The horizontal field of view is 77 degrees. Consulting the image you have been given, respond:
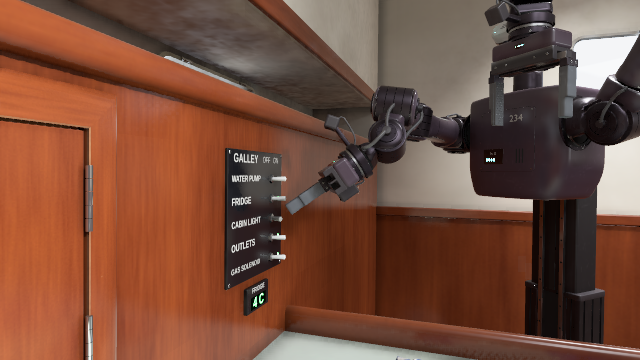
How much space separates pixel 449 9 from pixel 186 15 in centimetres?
128.1

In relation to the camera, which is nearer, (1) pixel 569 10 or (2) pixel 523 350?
(2) pixel 523 350

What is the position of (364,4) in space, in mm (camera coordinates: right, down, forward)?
(167, -657, 1503)

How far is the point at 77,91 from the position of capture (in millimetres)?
364

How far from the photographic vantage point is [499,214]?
1.616 metres

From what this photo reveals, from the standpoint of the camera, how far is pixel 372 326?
784 mm

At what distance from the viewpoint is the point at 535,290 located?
1.163 m

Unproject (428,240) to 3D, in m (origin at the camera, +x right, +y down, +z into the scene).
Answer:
(0.463, 0.258, 1.715)

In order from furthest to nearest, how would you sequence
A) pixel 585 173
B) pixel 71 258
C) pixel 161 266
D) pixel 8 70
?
pixel 585 173 > pixel 161 266 > pixel 71 258 > pixel 8 70

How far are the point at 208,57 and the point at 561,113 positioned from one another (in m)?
0.818

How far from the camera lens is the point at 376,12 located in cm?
172.1

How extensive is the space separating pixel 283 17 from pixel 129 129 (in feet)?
1.487

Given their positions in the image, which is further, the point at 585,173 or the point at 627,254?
the point at 627,254

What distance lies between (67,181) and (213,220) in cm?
25.0

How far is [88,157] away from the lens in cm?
37.5

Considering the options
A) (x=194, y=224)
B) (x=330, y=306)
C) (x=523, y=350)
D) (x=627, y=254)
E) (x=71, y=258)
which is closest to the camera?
(x=71, y=258)

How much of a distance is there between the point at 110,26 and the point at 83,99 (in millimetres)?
518

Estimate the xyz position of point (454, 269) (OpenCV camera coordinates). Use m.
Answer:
(0.563, 0.375, 1.682)

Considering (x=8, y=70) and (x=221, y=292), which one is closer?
(x=8, y=70)

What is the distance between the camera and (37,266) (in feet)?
1.097

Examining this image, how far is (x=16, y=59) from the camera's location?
326 millimetres

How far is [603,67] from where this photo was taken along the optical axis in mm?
1507

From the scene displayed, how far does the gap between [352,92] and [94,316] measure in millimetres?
1227
